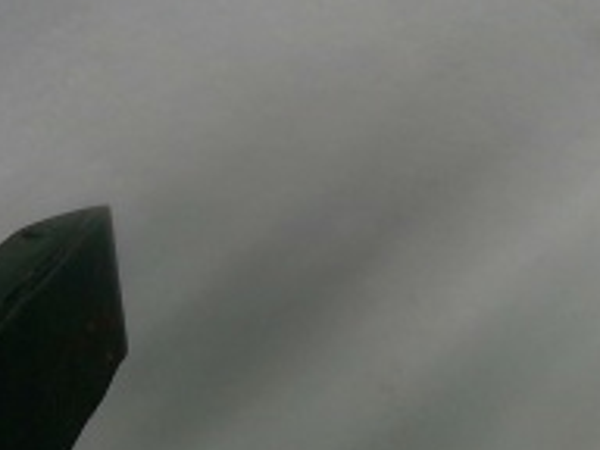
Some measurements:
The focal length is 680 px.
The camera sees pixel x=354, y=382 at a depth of 158 millimetres.
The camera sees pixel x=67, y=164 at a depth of 131 millimetres.
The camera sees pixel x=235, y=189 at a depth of 138 millimetres.
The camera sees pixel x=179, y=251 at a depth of 141 millimetres.
